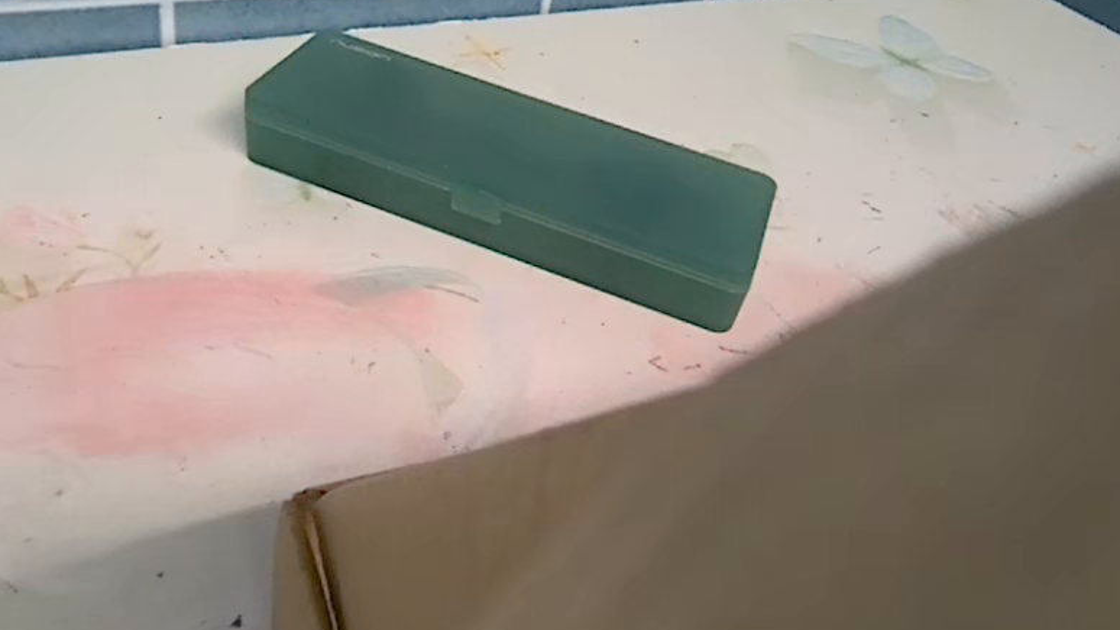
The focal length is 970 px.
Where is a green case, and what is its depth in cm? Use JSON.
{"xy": [504, 171], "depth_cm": 35.5}
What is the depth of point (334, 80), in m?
0.383
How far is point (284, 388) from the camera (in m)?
0.294
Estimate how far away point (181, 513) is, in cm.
25.5
